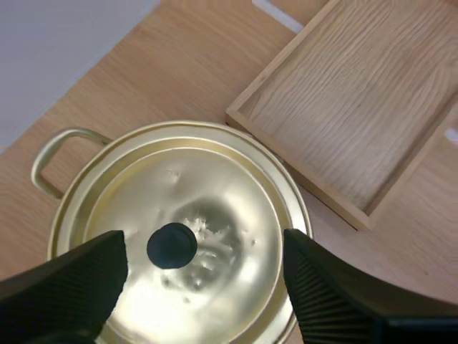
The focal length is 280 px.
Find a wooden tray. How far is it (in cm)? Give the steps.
Location: (355, 100)
Opposite edges: (302, 30), (437, 139)
Apparent span = √((437 - 302)² + (139 - 30)²) = 174 px
True span ≈ 15.7 cm
Depth = focal length · true span / apparent span = 280 · 15.7 / 174 = 25.3 cm
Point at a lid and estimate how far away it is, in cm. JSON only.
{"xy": [201, 175], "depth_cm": 19.0}
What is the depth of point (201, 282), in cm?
17.2
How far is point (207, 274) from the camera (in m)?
0.173
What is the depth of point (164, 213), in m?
0.184
